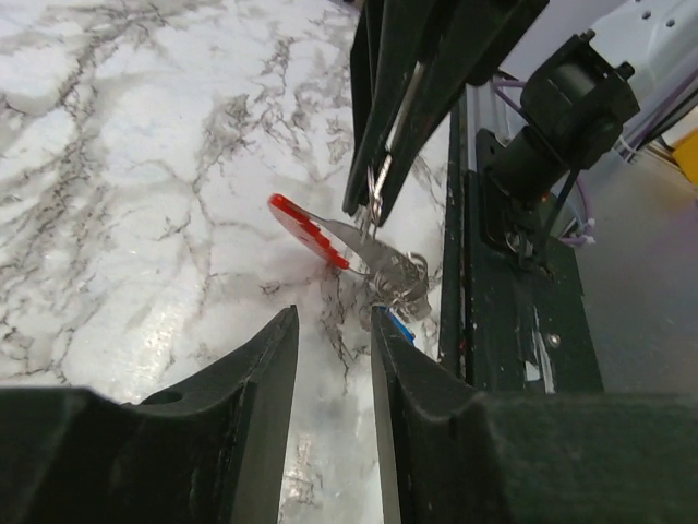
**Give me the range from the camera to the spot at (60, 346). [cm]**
20.3 cm

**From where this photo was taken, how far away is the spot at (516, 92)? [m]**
0.652 m

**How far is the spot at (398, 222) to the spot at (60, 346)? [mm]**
251 mm

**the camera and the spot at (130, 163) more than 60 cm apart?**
no

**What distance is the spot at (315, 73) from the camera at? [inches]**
17.7 in

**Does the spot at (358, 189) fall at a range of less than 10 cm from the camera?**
no

